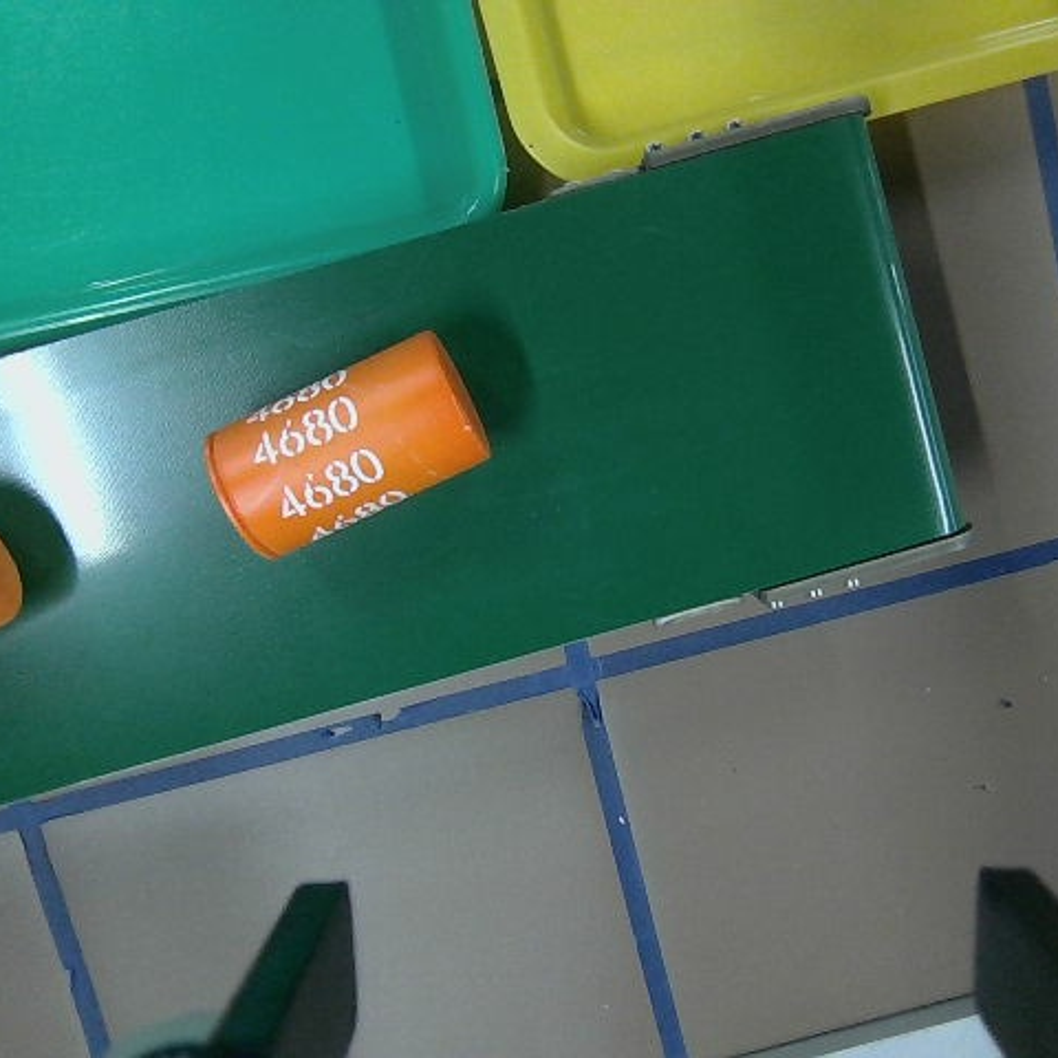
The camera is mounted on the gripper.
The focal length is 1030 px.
Longest visible extent of the orange cylinder seen at 380,430?
Answer: ~8.5 centimetres
gripper aperture needed for the orange cylinder seen at 380,430?
Answer: ~4.6 centimetres
From the camera, how far is the orange cylinder seen at 380,430?
Answer: ~32.2 centimetres
